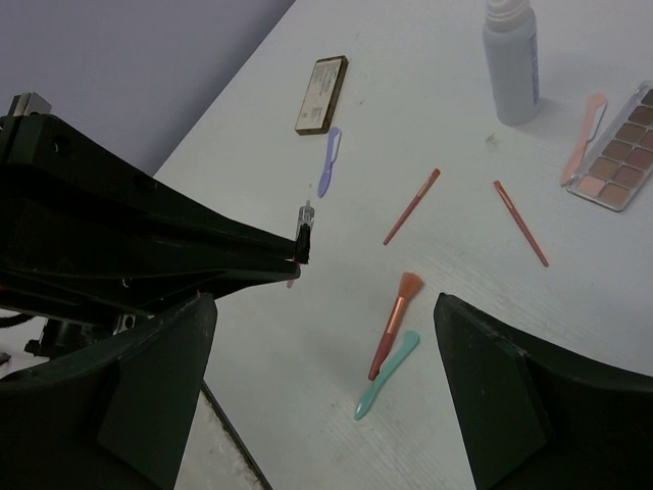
For a person facing the camera, which one is on their left, the brown-pink palette @ x=615, y=168 or the small brush @ x=411, y=283?
Answer: The brown-pink palette
Which edge of the small brush @ x=411, y=283, right or left as the camera sees it, should a person grab to hold it at the end nearest the gripper?
Answer: Left
Is the statement 'the brown-pink palette @ x=615, y=168 is to the right of the gripper, as the camera sees it' true or false?
Answer: True
Ranking the objects by how close they appear to the image's bottom edge, closest first, does the brown-pink palette @ x=615, y=168 rank above the small brush @ x=411, y=283?
Answer: No
